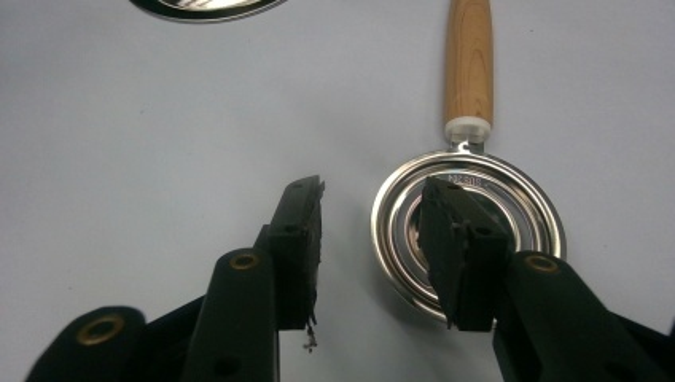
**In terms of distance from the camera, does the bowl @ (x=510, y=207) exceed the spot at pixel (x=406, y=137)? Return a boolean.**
False

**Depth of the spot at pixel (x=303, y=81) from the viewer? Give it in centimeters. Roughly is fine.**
Roughly 19 centimeters from the viewpoint.

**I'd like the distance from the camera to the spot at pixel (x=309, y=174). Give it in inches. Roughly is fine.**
Estimated at 7 inches.

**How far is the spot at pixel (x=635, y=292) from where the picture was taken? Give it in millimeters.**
About 136 millimeters from the camera.

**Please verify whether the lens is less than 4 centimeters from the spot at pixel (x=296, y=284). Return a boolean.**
False

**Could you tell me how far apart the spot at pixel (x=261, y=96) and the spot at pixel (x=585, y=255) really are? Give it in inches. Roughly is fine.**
7 inches

